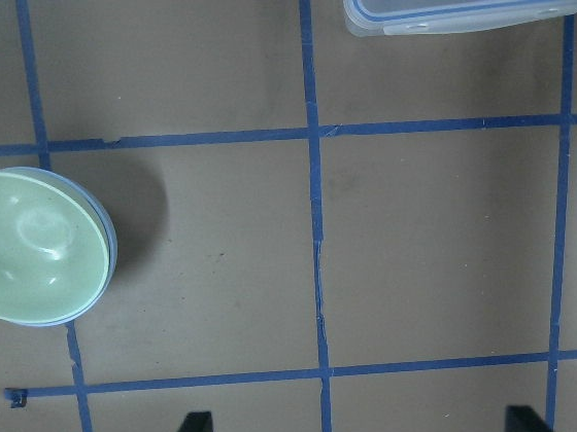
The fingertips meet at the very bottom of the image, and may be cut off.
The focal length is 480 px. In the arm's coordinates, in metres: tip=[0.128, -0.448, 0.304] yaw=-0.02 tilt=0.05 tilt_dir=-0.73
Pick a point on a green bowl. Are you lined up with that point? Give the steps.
Green bowl: at (48, 242)
Where the gripper would land: (321, 261)
Error right in the image ≈ -0.248 m
Error up in the image ≈ 0.027 m
Image right, in the arm's axes = (cos(yaw), sin(yaw)) = (cos(-0.02), sin(-0.02)) = (1.000, -0.020)
Image up, in the arm's axes = (-sin(yaw), cos(yaw)) = (0.020, 1.000)
Move = error right × image right + error up × image up = -0.248 × (1.000, -0.020) + 0.027 × (0.020, 1.000) = (-0.247, 0.032) m
Target = tip + move = (0.128, -0.448) + (-0.247, 0.032) = (-0.119, -0.416) m
Length of the move = √((-0.247)² + 0.032²) = 0.249 m
Lined up (within 0.02 m)? 0.249 ≥ 0.02, so no
